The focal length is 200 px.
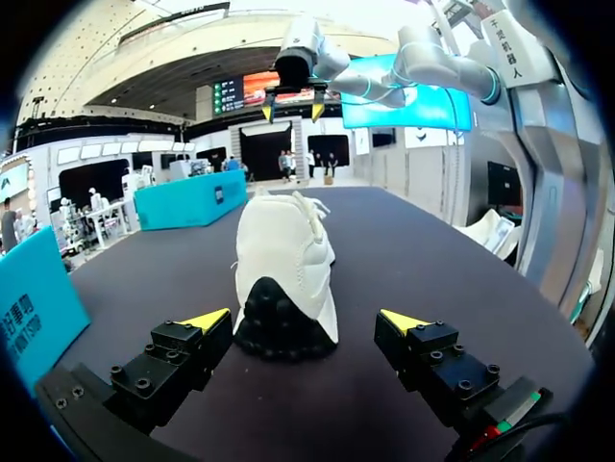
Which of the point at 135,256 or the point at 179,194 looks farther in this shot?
the point at 179,194

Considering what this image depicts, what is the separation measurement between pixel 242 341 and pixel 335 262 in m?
0.188

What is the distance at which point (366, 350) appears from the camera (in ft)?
0.477

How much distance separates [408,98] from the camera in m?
1.107

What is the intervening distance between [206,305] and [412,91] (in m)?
1.691

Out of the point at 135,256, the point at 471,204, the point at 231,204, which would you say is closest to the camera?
the point at 135,256

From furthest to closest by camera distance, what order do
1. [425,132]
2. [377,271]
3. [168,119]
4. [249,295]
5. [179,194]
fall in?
[168,119] → [425,132] → [179,194] → [377,271] → [249,295]

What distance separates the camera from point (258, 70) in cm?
481.0

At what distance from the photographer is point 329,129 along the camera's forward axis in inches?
228.14

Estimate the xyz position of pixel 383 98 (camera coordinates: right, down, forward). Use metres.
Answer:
(0.308, -0.539, 0.625)

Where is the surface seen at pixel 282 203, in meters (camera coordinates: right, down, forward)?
(-0.014, -0.020, 0.122)

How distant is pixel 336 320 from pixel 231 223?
428 mm

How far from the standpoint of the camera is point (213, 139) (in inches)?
234.67

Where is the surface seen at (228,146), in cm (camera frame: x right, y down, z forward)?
(-262.4, -301.1, 607.6)

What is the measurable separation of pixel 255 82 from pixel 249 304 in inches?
282.08

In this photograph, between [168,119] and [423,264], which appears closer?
[423,264]

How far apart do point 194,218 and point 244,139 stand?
21.680 ft

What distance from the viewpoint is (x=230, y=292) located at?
235 mm

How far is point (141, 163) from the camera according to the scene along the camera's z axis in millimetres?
4255

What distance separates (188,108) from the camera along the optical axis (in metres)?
5.118

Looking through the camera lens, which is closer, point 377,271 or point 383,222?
point 377,271

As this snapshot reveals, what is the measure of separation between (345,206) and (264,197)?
543mm

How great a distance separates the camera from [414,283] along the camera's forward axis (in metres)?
0.228
